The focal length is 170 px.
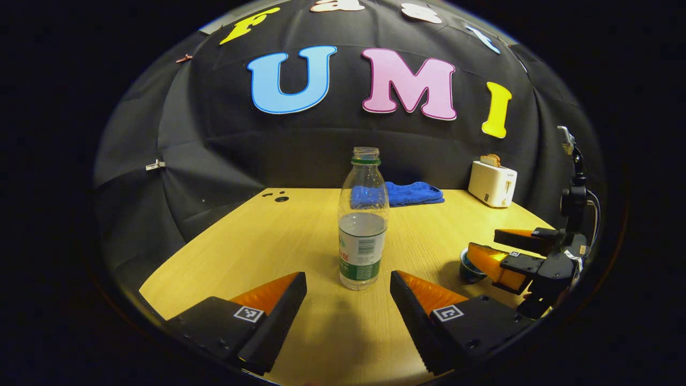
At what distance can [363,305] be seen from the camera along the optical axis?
19.7cm

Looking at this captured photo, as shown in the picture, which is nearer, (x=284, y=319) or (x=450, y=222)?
(x=284, y=319)

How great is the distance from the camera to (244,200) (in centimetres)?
66.8

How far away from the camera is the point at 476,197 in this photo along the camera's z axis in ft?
1.836

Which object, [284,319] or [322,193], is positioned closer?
[284,319]

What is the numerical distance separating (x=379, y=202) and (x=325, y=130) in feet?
1.504

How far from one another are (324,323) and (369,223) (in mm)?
169

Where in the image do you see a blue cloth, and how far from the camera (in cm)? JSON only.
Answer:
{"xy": [412, 192], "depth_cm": 56.4}

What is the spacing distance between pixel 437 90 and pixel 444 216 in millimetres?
496

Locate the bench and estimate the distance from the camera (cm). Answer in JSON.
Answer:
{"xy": [267, 242], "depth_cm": 35.0}

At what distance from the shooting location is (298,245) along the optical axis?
344mm

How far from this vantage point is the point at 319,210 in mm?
498

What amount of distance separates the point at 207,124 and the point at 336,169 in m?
0.621

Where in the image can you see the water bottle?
(363, 225)

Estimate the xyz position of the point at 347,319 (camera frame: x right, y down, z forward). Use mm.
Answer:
(5, 188, 173)

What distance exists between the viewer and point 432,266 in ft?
0.863

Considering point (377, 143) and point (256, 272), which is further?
point (377, 143)

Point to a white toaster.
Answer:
[493,183]

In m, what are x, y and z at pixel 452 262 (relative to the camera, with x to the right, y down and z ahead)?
(0.212, 0.149, 0.261)

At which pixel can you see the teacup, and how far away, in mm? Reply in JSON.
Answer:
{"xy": [468, 268], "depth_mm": 188}

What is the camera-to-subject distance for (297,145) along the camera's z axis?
1.877 feet

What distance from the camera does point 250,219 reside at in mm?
452
